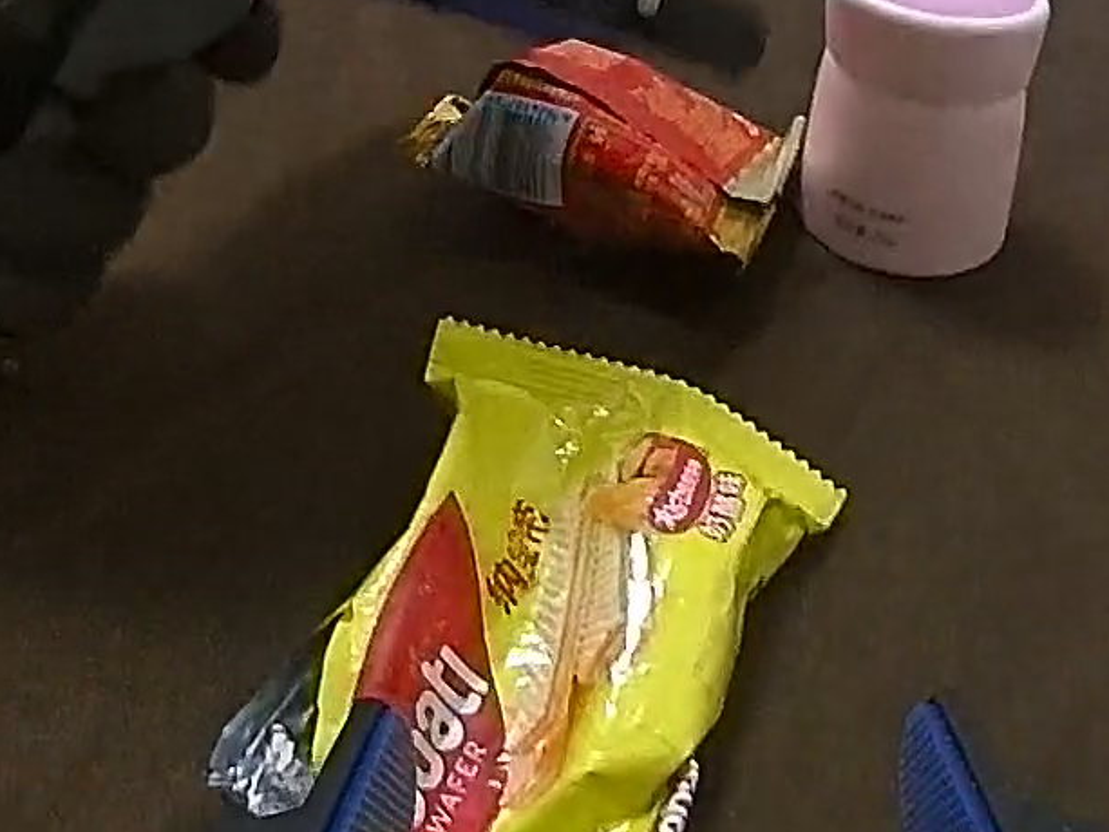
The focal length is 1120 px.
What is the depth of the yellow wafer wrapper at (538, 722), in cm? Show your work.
Real span ≈ 5.7 cm
Edge pixels: (326, 649), (690, 775)
Span in the image = √((690 − 326)² + (775 − 649)²) = 385 px
Distance = focal length × real span / span in the image = 1120 × 5.7 / 385 = 16.6 cm
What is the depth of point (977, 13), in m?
0.22
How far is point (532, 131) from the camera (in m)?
0.24
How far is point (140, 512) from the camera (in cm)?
20.3
